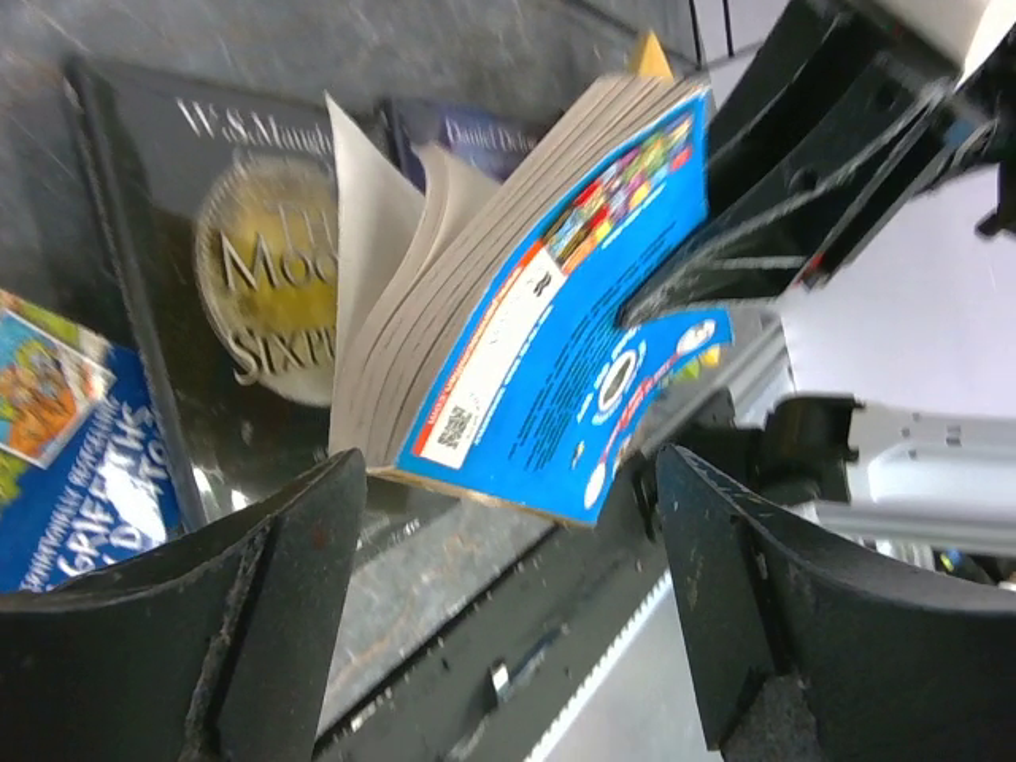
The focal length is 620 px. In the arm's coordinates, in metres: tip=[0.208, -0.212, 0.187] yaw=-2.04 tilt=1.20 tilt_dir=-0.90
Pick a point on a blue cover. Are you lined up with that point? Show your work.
Blue cover: at (537, 400)
Where the gripper would land, going straight down: (417, 462)
Error right in the picture ≈ 0.052 m
Error up in the picture ≈ 0.021 m
Picture right, in the arm's axes = (cos(yaw), sin(yaw)) = (cos(-2.04), sin(-2.04)) = (-0.452, -0.892)
Picture up, in the arm's axes = (-sin(yaw), cos(yaw)) = (0.892, -0.452)
Move = error right × picture right + error up × picture up = 0.052 × (-0.452, -0.892) + 0.021 × (0.892, -0.452) = (-0.005, -0.056) m
New position = tip + move = (0.208, -0.212) + (-0.005, -0.056) = (0.203, -0.268) m
Length of the move = √((-0.005)² + (-0.056)²) = 0.056 m
Lined up (within 0.02 m)? 0.056 ≥ 0.02, so no
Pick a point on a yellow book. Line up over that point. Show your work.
Yellow book: at (646, 62)
Where the gripper would land, going straight down: (417, 462)
Error right in the picture ≈ 0.249 m
Error up in the picture ≈ 0.281 m
Picture right, in the arm's axes = (cos(yaw), sin(yaw)) = (cos(-2.04), sin(-2.04)) = (-0.452, -0.892)
Picture up, in the arm's axes = (-sin(yaw), cos(yaw)) = (0.892, -0.452)
Move = error right × picture right + error up × picture up = 0.249 × (-0.452, -0.892) + 0.281 × (0.892, -0.452) = (0.138, -0.349) m
New position = tip + move = (0.208, -0.212) + (0.138, -0.349) = (0.346, -0.561) m
Length of the move = √(0.138² + (-0.349)²) = 0.375 m
Lined up before moving (within 0.02 m)? 0.375 ≥ 0.02, so no
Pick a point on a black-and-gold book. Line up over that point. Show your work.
Black-and-gold book: at (213, 178)
Where the gripper would land, going straight down: (417, 462)
Error right in the picture ≈ -0.025 m
Error up in the picture ≈ 0.111 m
Picture right, in the arm's axes = (cos(yaw), sin(yaw)) = (cos(-2.04), sin(-2.04)) = (-0.452, -0.892)
Picture up, in the arm's axes = (-sin(yaw), cos(yaw)) = (0.892, -0.452)
Move = error right × picture right + error up × picture up = -0.025 × (-0.452, -0.892) + 0.111 × (0.892, -0.452) = (0.110, -0.028) m
New position = tip + move = (0.208, -0.212) + (0.110, -0.028) = (0.318, -0.240) m
Length of the move = √(0.110² + (-0.028)²) = 0.114 m
Lined up before moving (within 0.02 m)? 0.114 ≥ 0.02, so no
